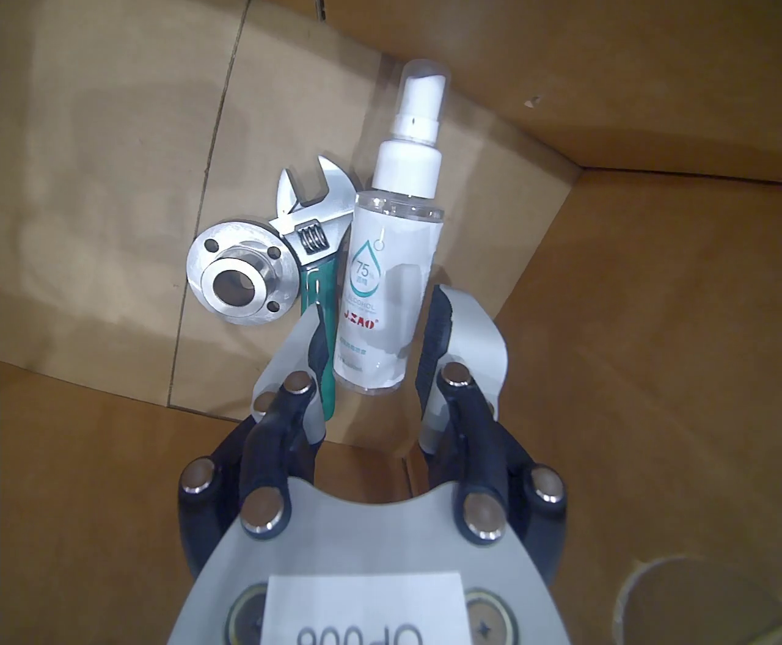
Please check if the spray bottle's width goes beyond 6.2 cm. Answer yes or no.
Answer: No.
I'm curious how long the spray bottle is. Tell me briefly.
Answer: Roughly 14.5 cm at its longest.
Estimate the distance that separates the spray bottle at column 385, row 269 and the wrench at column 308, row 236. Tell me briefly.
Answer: Just about 4.9 cm.
